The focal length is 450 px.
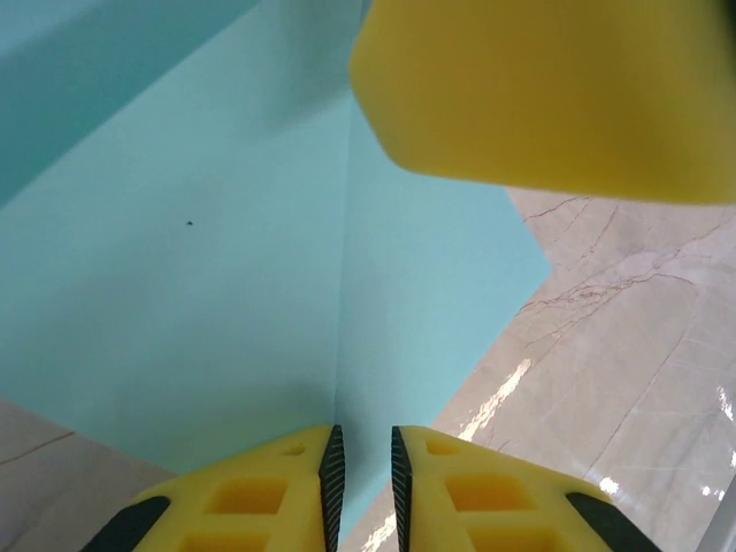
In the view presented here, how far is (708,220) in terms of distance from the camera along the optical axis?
0.177 meters

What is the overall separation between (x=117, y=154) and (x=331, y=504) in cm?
6.8

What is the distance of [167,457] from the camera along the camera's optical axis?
7.7cm

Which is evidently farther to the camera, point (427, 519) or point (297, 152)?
point (297, 152)

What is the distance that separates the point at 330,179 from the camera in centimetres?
9.0

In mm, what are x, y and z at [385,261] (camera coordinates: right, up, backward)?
(5, 3, -98)

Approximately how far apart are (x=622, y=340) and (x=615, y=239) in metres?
0.035

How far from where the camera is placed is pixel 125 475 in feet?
0.242

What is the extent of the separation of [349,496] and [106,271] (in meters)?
0.067

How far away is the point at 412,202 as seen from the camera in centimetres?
10.0

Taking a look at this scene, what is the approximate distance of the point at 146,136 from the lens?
0.236 feet

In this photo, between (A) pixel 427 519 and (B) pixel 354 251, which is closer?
(A) pixel 427 519

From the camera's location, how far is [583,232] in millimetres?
134

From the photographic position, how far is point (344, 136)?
9.0 cm

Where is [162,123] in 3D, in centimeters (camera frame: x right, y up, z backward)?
(-3.2, 2.5, -7.3)

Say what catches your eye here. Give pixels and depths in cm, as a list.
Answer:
- paper [231,289]: 8.1 cm

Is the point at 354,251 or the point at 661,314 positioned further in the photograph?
the point at 661,314

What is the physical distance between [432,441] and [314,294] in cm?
3.5
